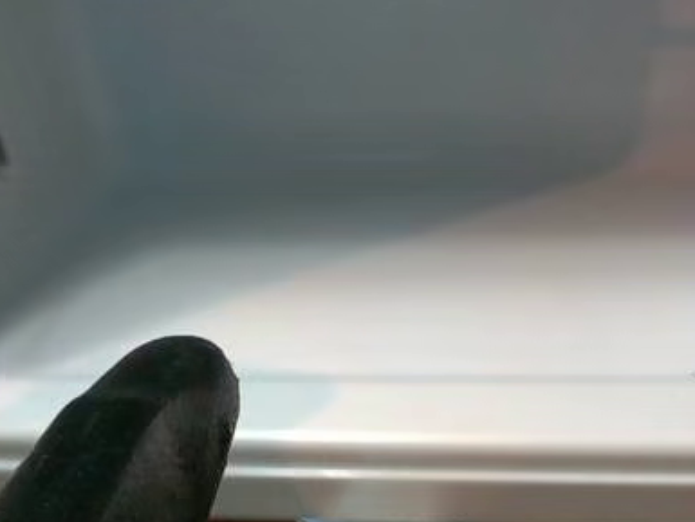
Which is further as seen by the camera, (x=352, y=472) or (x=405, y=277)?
(x=405, y=277)

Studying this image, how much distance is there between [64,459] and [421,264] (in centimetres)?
24.7

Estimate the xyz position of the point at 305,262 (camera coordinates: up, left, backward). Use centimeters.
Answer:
(-0.1, 1.7, -31.8)

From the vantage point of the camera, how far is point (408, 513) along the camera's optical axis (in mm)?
221

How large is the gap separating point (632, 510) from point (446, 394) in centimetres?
6.6

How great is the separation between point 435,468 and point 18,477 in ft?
0.534

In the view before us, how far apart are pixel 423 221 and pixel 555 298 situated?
0.083m

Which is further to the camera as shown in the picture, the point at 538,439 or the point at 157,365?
the point at 538,439

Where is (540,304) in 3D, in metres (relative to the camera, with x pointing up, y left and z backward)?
(-0.016, -0.073, -0.273)

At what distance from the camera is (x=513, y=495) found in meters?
0.211

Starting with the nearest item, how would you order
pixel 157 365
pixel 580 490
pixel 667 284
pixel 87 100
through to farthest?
pixel 157 365 < pixel 580 490 < pixel 667 284 < pixel 87 100

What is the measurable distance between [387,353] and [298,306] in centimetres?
4.9

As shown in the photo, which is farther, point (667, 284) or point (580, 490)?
point (667, 284)

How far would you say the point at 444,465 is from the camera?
21.4 cm

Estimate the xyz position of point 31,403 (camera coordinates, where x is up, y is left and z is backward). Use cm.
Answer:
(-4.8, 10.5, -25.3)

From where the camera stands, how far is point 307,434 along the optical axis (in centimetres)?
22.5

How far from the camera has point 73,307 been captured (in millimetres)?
304

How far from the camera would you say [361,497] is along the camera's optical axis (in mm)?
222

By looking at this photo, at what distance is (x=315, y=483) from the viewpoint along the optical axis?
8.76 inches

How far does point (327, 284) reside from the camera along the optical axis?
0.302 metres

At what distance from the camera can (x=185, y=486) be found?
81mm

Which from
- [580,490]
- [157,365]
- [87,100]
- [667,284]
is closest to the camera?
[157,365]

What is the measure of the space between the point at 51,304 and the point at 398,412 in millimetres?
159
